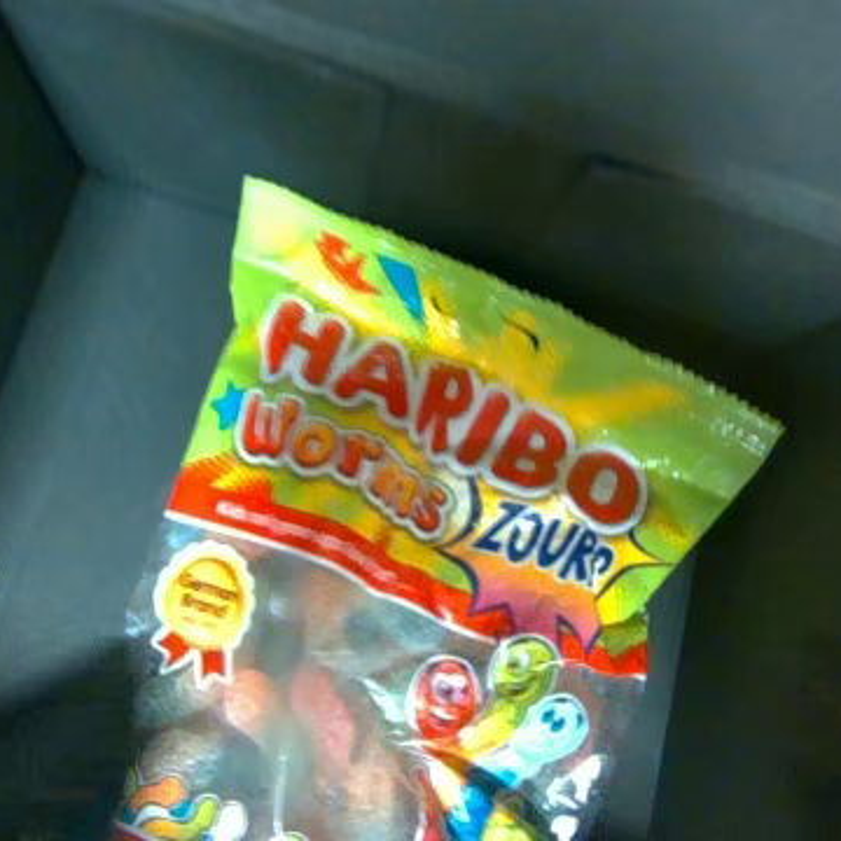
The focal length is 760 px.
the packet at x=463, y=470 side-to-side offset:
right: 2 mm
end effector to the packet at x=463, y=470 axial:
94 mm
